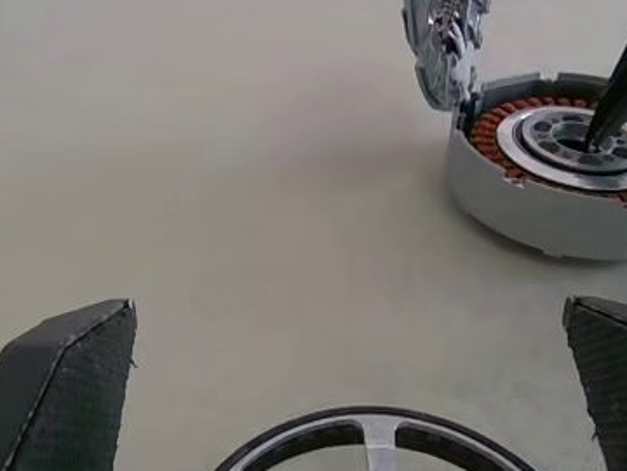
Operator: Is the point at (462, 360) more in the foreground than the point at (593, 150)? Reply YES or NO.
Robot: YES.
Operator: The motor housing @ (582, 166) is how far from the point at (216, 396) in metres? Digits only.
Robot: 0.149
Operator: Work out how far the point at (415, 379) is from the camera's viewpoint. I need it in metres. Digits only.
Robot: 0.193
Operator: Quick sanity check: the motor housing @ (582, 166) more than 0.1 m out from the camera? Reply YES or NO.
Robot: YES.
Operator: Next: the point at (18, 400) or the point at (485, 353), which is closer to the camera?
Robot: point at (18, 400)
